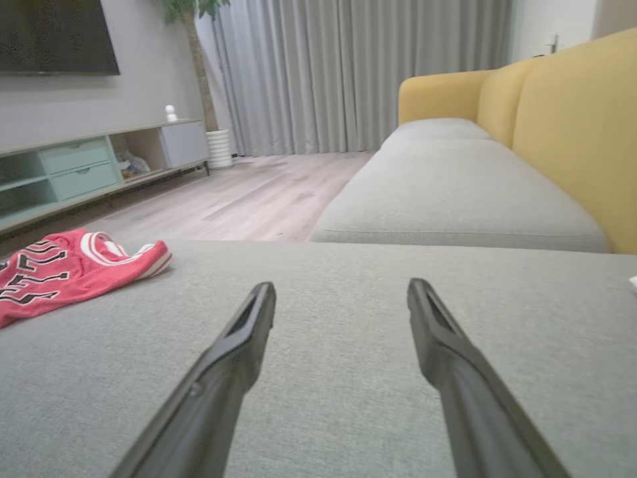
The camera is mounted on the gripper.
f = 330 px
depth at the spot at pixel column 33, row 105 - 214 cm.
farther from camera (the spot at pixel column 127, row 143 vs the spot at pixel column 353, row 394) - The spot at pixel column 127, row 143.
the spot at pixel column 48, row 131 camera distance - 223 cm.
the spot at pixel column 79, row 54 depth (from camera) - 232 cm.
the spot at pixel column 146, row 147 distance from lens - 275 cm.
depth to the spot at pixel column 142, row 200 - 257 cm.
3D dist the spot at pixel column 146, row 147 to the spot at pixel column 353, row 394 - 301 cm.
